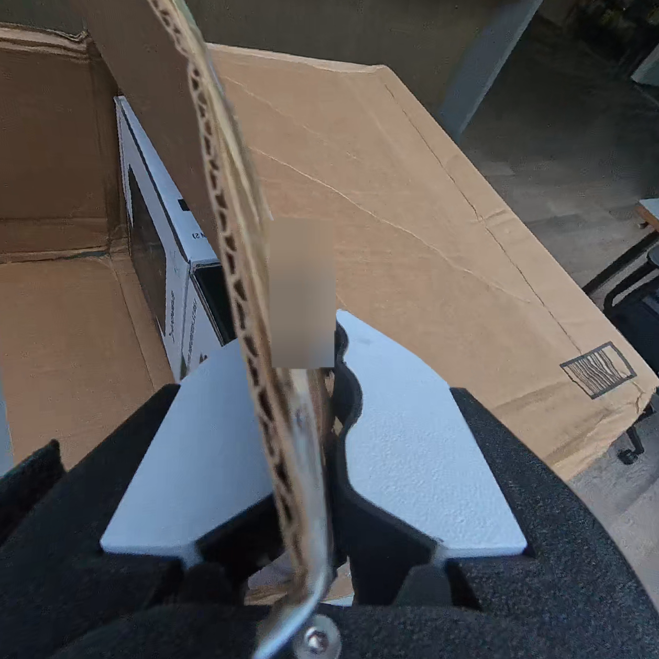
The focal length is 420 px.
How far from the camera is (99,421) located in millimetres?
486

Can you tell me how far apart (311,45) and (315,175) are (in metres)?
2.719

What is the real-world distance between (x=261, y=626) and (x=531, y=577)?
0.038 m

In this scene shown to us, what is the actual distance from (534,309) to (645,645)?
0.382m

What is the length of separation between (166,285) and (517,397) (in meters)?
0.358

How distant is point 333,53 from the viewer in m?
2.748

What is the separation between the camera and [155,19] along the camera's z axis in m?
0.106

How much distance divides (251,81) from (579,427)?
46.0cm

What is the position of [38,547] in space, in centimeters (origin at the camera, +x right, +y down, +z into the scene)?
(-4.2, 3.2, 5.9)

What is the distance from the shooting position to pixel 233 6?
2263 millimetres

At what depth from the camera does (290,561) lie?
0.063 metres

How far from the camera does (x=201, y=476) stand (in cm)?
7.1

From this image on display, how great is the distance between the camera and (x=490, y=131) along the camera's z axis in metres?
3.877

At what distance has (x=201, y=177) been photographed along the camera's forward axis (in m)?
0.161

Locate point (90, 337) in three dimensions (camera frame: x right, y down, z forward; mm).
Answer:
(-311, 13, 544)

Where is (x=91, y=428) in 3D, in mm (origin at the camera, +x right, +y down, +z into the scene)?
(-275, 117, 478)

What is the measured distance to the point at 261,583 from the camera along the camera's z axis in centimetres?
31.8
